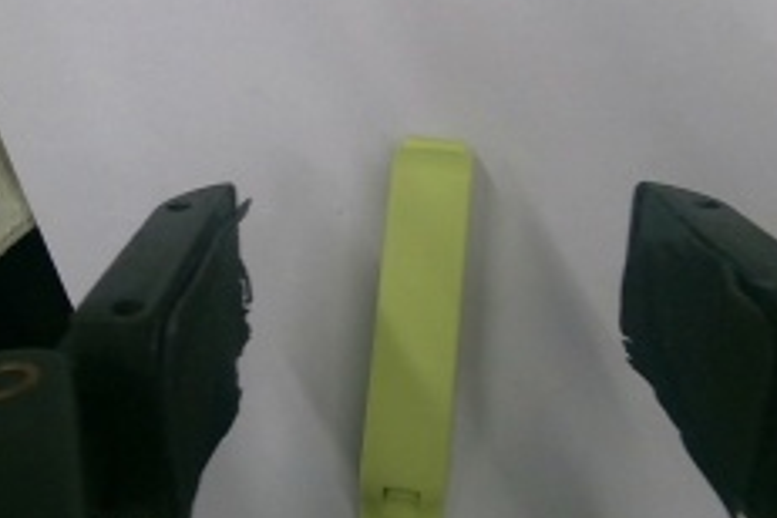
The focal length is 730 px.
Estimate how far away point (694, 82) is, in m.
0.124
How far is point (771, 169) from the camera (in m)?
0.121
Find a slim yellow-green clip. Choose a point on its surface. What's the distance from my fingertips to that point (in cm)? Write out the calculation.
Where the fingertips would meet: at (426, 230), depth ≈ 11.2 cm
Slim yellow-green clip: at (432, 179), depth ≈ 11.7 cm
Ahead = object depth − fingertip depth = 11.7 − 11.2 = 0.5 cm
Right of the fingertips ≈ 0.1 cm
Down from the fingertips ≈ -0.8 cm
Straight-line distance = √(ahead² + right² + down²) = √(0.5² + 0.1² + (-0.8)²) = 0.9 cm
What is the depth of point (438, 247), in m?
0.115
